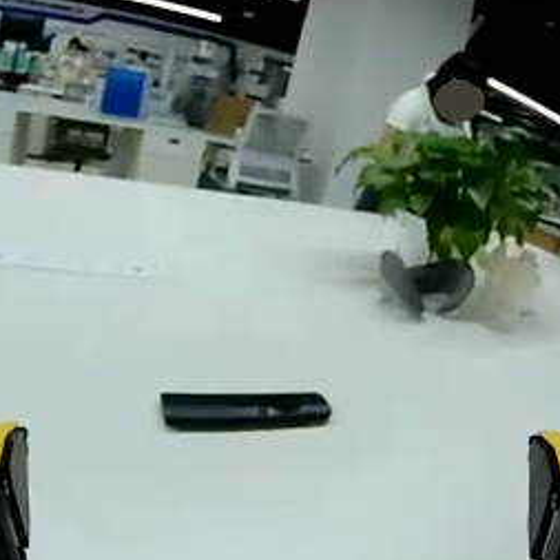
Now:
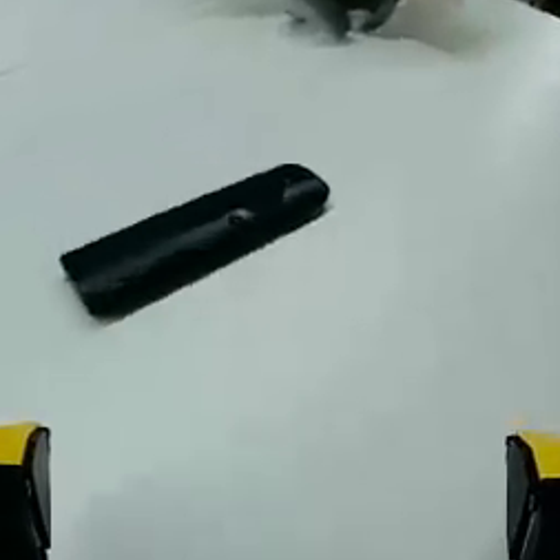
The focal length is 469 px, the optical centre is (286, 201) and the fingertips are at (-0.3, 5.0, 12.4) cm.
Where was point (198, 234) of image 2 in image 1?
[238, 411]
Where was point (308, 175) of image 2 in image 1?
[322, 402]
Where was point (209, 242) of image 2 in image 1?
[243, 416]
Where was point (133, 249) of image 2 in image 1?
[200, 404]
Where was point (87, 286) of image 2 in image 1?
[169, 411]
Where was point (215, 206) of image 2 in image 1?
[257, 400]
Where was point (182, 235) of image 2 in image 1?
[229, 408]
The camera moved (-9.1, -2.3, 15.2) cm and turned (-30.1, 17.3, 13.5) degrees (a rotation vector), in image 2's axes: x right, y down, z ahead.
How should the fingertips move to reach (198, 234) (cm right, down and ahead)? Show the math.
Same point in image 1: (238, 411)
Lens distortion: significant, but it mostly cancels in the depth
Corrected for the turn = (238, 411) rotated by (30.1, -17.3, -13.5) degrees = (117, 179)
Parallax in x = 117 - 198 = -81 px
Pixels from centre = 117 - 286 = -169 px
Depth = (focal length × move right - pixels from centre × move ahead) / parallax = (469 × (-9.1) - (-169) × 15.2) / (-81) = (-4267.9 - (-2568.8)) / (-81) = -1699.1 / (-81) = 21.0 cm
Right of the camera = (x - centre x) × depth / focal length = (198 - 286) × 21.0 / 469 = -3.9 cm
Down from the camera = (y - centre y) × depth / focal length = (234 - 201) × 21.0 / 469 = 1.5 cm
From the fingertips = (right, down, depth) - fingertips = (-3.9, 1.5, 21.0) - (-0.3, 5.0, 12.4) = (-3.6, -3.5, 8.6) cm
Is that point where the fingertips would close? no
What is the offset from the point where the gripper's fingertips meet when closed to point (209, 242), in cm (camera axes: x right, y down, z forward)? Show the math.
Same point in image 1: (243, 416)
Lens distortion: significant, but it mostly cancels in the depth
Corrected for the turn = (243, 416) rotated by (30.1, -17.3, -13.5) degrees = (124, 182)
Parallax in x = 124 - 209 = -85 px
Pixels from centre = 124 - 286 = -162 px
Depth = (focal length × move right - pixels from centre × move ahead) / parallax = (469 × (-9.1) - (-162) × 15.2) / (-85) = (-4267.9 - (-2462.4)) / (-85) = -1805.5 / (-85) = 21.2 cm
Right of the camera = (x - centre x) × depth / focal length = (209 - 286) × 21.2 / 469 = -3.5 cm
Down from the camera = (y - centre y) × depth / focal length = (242 - 201) × 21.2 / 469 = 1.9 cm
From the fingertips = (right, down, depth) - fingertips = (-3.5, 1.9, 21.2) - (-0.3, 5.0, 12.4) = (-3.2, -3.1, 8.8) cm
Is that point where the fingertips would close? no
